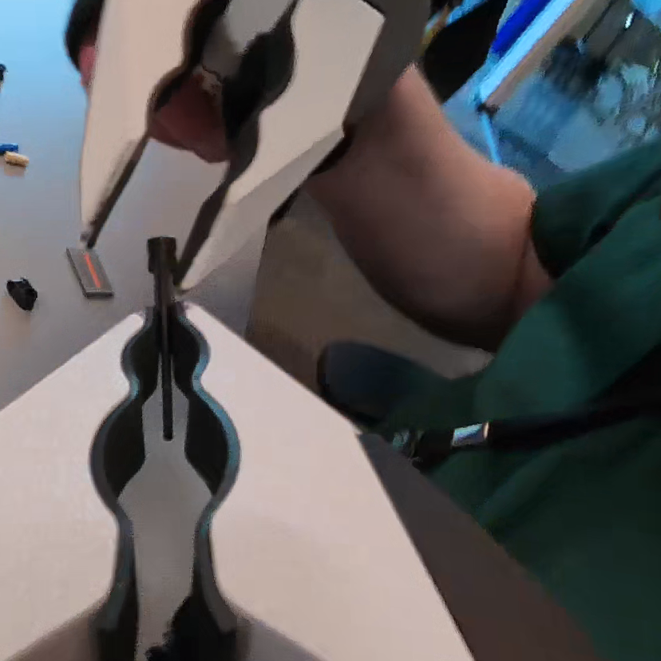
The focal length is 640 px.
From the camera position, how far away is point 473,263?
39.9 centimetres

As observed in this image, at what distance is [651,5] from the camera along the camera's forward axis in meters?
4.68

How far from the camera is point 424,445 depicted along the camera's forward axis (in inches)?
11.55

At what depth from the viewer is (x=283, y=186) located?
0.17 meters

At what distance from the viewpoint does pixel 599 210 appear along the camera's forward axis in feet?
1.23

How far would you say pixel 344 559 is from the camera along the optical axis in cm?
7.7

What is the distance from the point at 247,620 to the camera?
0.07 metres

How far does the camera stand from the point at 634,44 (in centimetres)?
477.7

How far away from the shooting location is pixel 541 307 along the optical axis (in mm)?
331
